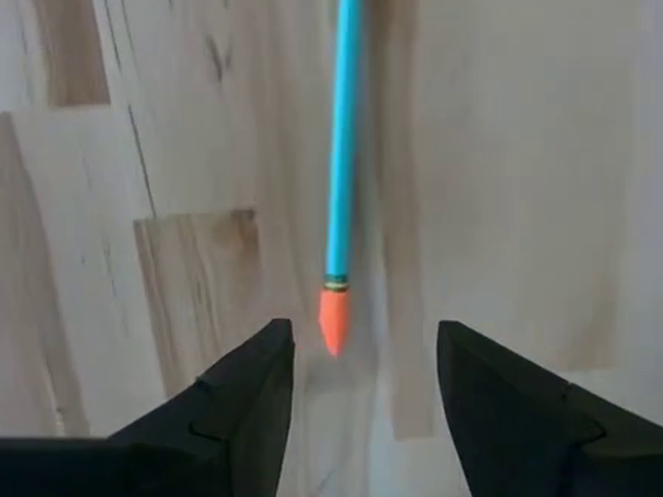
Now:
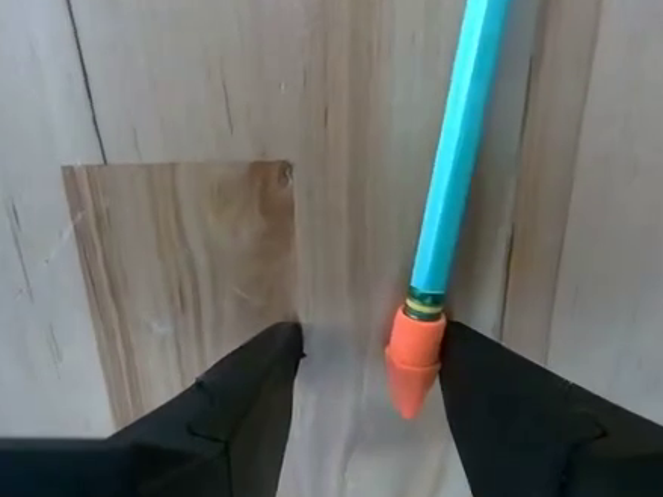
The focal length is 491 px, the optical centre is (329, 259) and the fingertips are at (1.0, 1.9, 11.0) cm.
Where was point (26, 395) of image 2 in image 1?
[110, 358]
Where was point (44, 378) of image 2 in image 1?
[121, 344]
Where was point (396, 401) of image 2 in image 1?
[328, 346]
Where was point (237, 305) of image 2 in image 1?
[231, 295]
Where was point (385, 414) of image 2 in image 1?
[327, 359]
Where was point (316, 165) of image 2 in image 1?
[267, 209]
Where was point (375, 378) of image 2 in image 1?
[317, 335]
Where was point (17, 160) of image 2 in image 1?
[110, 219]
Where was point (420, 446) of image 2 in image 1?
[354, 381]
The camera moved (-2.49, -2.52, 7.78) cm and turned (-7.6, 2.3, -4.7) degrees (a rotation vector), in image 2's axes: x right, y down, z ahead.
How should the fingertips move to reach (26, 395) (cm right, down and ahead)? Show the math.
Same point in image 1: (110, 358)
Lens distortion: small
Without the rotation = (110, 358) rotated by (7.6, -2.3, 4.7) degrees = (85, 274)
Disparity in y = 274 - 395 = -121 px
Pixels from centre = 274 - 259 = 15 px
Depth = (focal length * move down - pixels from centre * move ahead) / disparity = (491 * (-2.52) - 15 * 7.78) / (-121) = (-1237.32 - 116.7) / (-121) = -1354.02 / (-121) = 11.2 cm
Right of the camera = (x - centre x) * depth / focal length = (26 - 329) * 11.2 / 491 = -6.9 cm
Down from the camera = (y - centre y) * depth / focal length = (395 - 259) * 11.2 / 491 = 3.1 cm
From the fingertips = (right, down, depth) - fingertips = (-6.9, 3.1, 11.2) - (1.0, 1.9, 11.0) = (-7.9, 1.2, 0.2) cm
Between the fingers? no
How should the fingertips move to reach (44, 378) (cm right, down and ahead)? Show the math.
Same point in image 1: (121, 344)
Lens distortion: small
Without the rotation = (121, 344) rotated by (7.6, -2.3, 4.7) degrees = (96, 261)
Disparity in y = 261 - 378 = -117 px
Pixels from centre = 261 - 259 = 2 px
Depth = (focal length * move down - pixels from centre * move ahead) / disparity = (491 * (-2.52) - 2 * 7.78) / (-117) = (-1237.32 - 15.56) / (-117) = -1252.88 / (-117) = 10.7 cm
Right of the camera = (x - centre x) * depth / focal length = (44 - 329) * 10.7 / 491 = -6.2 cm
Down from the camera = (y - centre y) * depth / focal length = (378 - 259) * 10.7 / 491 = 2.6 cm
From the fingertips = (right, down, depth) - fingertips = (-6.2, 2.6, 10.7) - (1.0, 1.9, 11.0) = (-7.2, 0.7, -0.3) cm
Between the fingers? no
